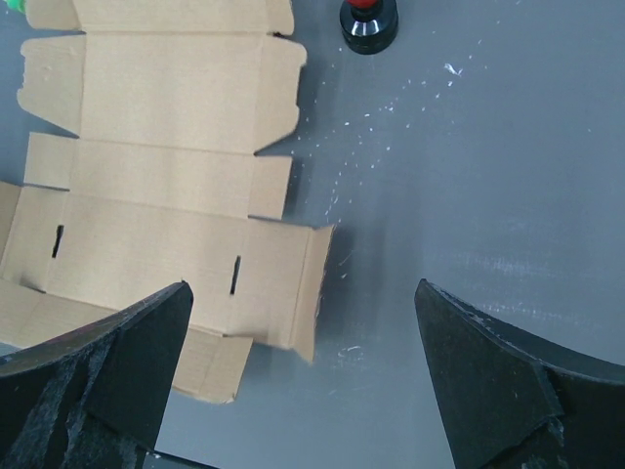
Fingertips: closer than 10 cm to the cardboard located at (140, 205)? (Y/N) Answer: N.
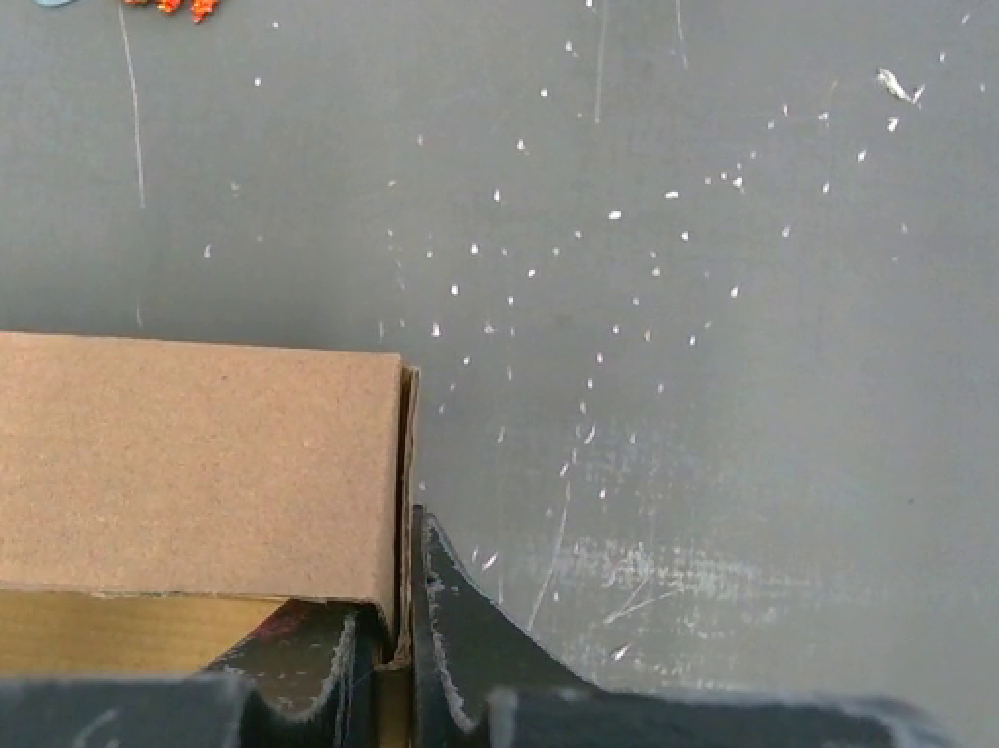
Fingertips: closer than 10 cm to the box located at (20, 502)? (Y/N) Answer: Y.
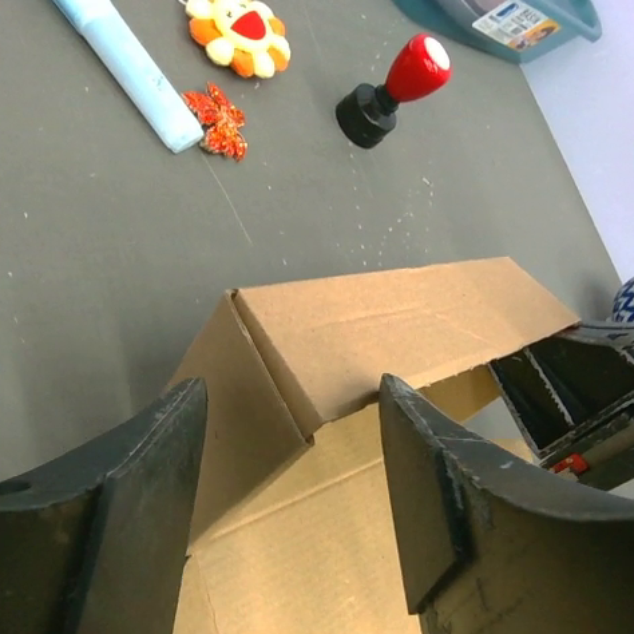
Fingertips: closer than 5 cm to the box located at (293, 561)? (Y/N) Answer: N.
